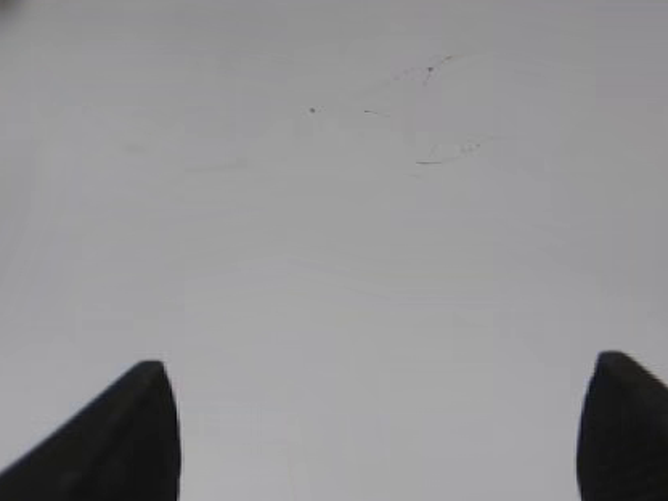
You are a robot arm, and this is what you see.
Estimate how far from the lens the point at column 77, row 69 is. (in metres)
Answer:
about 0.497 m
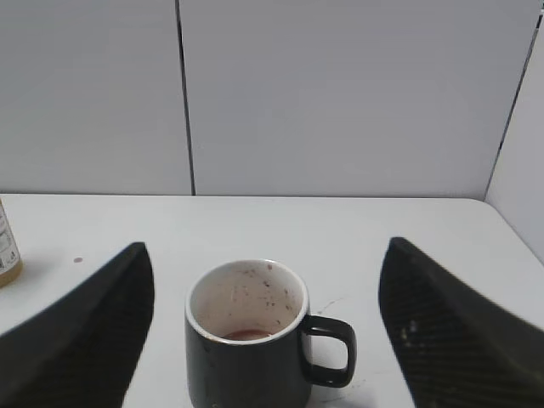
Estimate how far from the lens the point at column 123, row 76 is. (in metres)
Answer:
about 0.485 m
